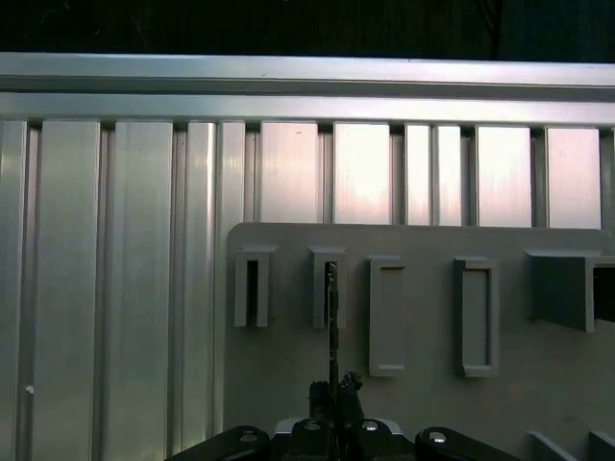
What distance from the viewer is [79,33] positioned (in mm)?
1016

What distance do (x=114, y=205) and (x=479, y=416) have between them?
8.81 inches

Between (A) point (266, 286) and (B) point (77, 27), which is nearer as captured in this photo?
(A) point (266, 286)

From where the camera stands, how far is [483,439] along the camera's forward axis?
0.650ft

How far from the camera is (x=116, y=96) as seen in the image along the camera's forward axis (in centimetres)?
20.5

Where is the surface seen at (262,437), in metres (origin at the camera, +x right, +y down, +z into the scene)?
(-0.012, 0.056, 0.105)

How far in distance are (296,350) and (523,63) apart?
201 millimetres

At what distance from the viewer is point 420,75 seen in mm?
209

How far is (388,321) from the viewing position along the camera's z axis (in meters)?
0.189

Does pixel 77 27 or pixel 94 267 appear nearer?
pixel 94 267

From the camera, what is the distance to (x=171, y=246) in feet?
0.666

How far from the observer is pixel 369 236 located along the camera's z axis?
0.199m

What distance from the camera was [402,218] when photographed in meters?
0.210

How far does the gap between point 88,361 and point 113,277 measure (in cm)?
4.6

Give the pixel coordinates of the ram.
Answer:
(332,318)

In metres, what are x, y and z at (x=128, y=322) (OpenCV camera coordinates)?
(-0.094, 0.046, 0.200)

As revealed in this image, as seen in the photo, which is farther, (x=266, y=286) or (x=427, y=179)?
(x=427, y=179)

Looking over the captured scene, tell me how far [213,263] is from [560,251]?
187 mm
